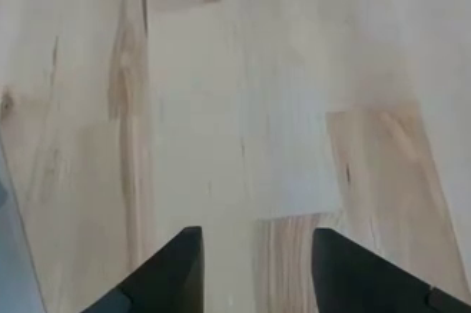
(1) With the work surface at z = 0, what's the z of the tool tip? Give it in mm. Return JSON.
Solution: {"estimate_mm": 97}
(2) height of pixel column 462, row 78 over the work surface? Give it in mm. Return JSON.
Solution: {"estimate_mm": 0}
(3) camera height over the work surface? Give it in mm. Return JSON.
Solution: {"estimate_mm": 206}
